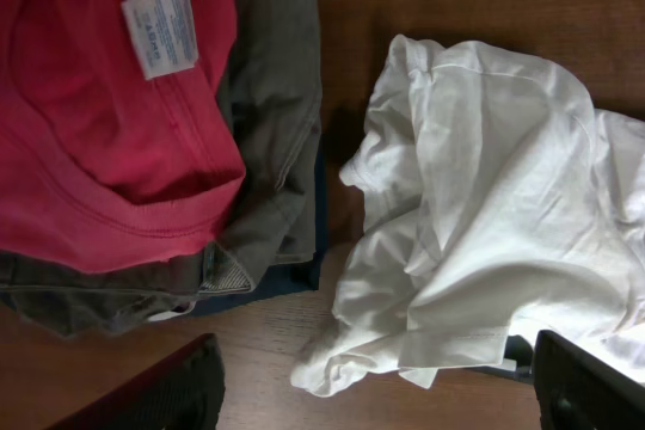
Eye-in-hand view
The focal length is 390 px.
Moving forward 9in along where it's aimed, does the hand stay short of the red garment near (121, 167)? Format: JSON Answer: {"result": false}
would 6in of forward travel leave the gripper short of the white cloth near (564, 220)
Format: JSON Answer: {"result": false}
Should the TCP slide left or right to align with the red garment? Format: JSON Answer: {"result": "left"}
What direction, left or right, puts the gripper in line with the white cloth near (564, 220)? Format: JSON Answer: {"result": "right"}
